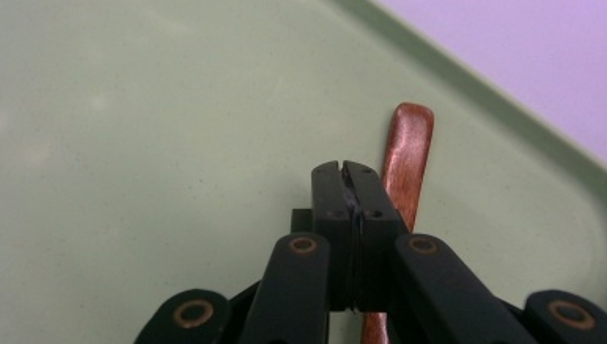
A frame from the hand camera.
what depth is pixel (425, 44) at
Roughly 5.5 in from the viewpoint.
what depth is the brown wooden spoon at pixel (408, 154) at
Estimated at 5.1 in.
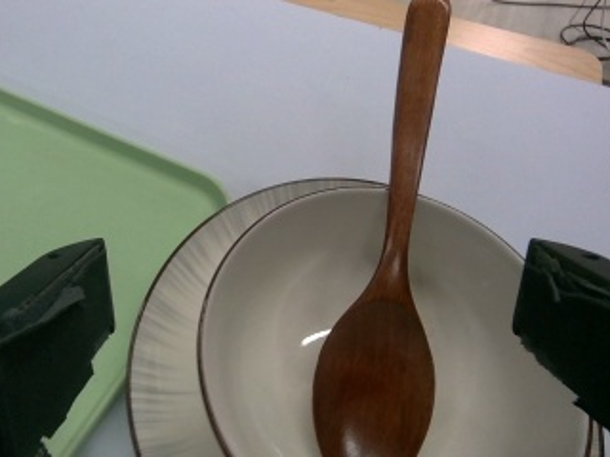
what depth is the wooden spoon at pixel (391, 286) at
Roughly 6.0 in from the viewpoint.
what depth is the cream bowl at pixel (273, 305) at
Estimated at 6.6 in.
